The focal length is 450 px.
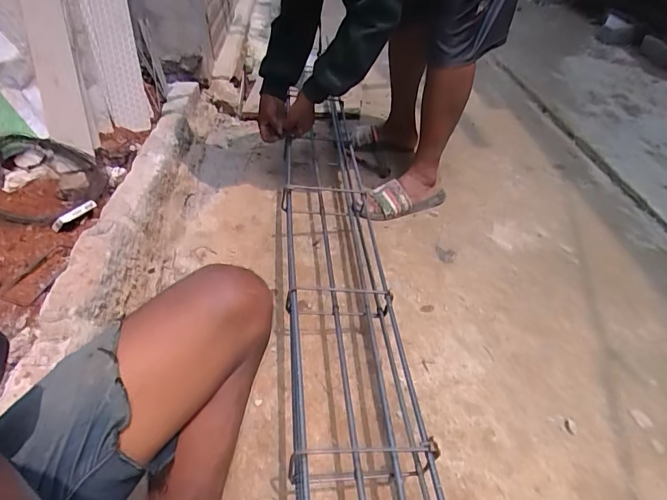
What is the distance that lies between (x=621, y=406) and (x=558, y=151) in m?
0.949

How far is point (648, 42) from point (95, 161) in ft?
7.480

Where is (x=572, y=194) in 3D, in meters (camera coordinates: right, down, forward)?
(0.673, -0.156, 1.317)

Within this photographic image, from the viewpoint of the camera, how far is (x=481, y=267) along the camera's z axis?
1065 mm

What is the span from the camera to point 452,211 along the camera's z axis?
49.38 inches

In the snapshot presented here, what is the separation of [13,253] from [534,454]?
1042 millimetres

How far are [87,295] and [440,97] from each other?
871 mm

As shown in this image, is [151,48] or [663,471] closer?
[663,471]

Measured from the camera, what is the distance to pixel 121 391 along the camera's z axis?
14.85 inches

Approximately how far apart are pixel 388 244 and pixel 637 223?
0.659 metres

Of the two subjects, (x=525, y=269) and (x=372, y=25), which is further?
(x=525, y=269)

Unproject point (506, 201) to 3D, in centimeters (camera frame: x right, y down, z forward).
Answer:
(47.2, -13.1, 126.6)

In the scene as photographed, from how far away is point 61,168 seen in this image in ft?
3.924

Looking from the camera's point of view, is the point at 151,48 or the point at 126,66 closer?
the point at 126,66

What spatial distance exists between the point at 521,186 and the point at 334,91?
0.615 metres

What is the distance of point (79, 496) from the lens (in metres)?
0.357

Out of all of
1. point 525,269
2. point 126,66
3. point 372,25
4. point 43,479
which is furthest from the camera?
point 126,66

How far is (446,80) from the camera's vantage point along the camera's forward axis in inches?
41.90

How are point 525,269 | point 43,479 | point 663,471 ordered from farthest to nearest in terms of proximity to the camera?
point 525,269 > point 663,471 > point 43,479

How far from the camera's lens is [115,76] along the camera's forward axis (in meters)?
1.415

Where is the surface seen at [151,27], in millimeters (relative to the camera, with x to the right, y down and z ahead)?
(-643, -783, 1607)

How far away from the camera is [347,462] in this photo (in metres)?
0.712

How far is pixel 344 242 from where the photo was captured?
45.51 inches
